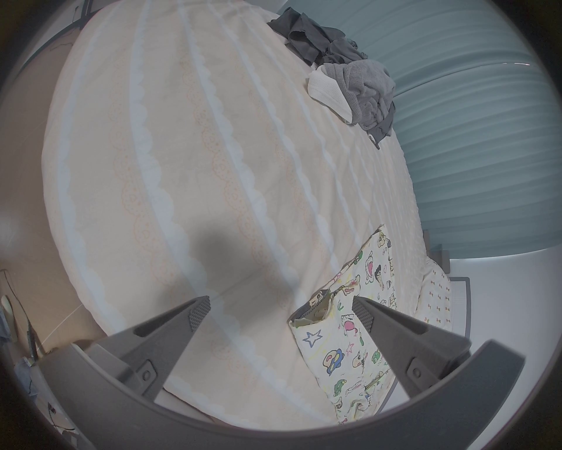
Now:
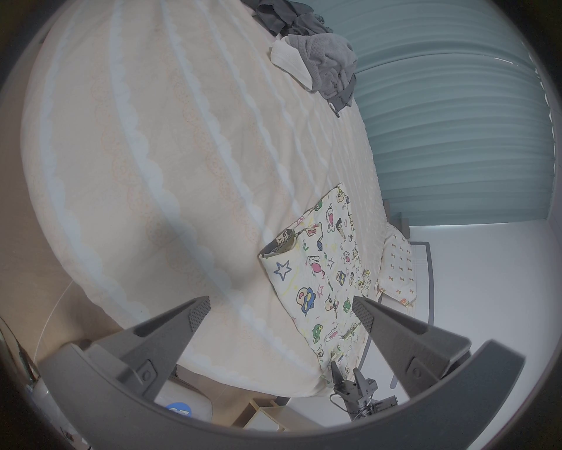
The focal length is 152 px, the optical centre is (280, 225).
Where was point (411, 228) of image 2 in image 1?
[451, 261]
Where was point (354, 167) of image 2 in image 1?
[395, 203]
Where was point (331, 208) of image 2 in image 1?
[371, 256]
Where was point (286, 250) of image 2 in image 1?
[319, 316]
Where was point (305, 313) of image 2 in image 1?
[329, 373]
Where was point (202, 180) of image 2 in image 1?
[233, 245]
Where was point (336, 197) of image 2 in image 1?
[377, 242]
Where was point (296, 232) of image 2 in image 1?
[331, 291]
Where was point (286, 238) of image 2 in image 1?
[320, 299]
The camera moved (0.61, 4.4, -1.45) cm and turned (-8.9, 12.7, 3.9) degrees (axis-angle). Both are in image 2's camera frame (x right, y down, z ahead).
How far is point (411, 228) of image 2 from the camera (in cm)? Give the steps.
Match in image 1: (451, 261)
Lens distortion: too large to triangulate
Estimated depth ≈ 141.9 cm
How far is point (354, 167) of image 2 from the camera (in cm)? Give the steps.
Match in image 1: (395, 203)
Lens distortion: too large to triangulate
Estimated depth ≈ 52.0 cm
